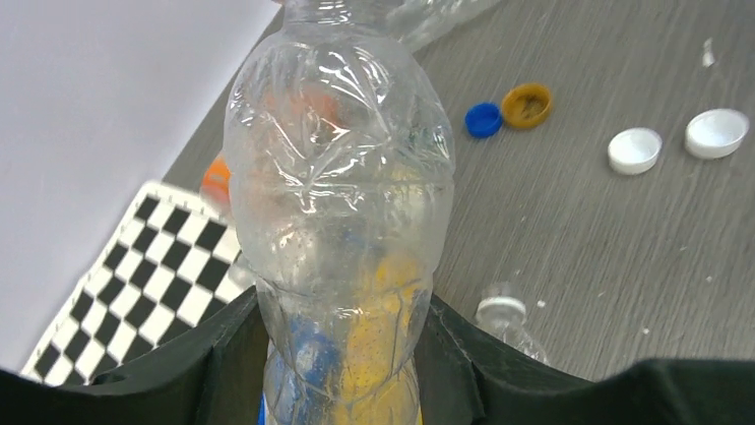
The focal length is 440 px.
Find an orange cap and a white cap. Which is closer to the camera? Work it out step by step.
Orange cap: at (528, 102), depth: about 38.3 cm
White cap: at (716, 129), depth: about 29.1 cm
Comparison: 29.1 < 38.3
Closer: white cap
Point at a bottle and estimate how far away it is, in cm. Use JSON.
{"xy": [339, 131], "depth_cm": 9.3}
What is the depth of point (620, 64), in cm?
36.2
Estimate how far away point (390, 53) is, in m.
0.099
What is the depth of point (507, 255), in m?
0.331
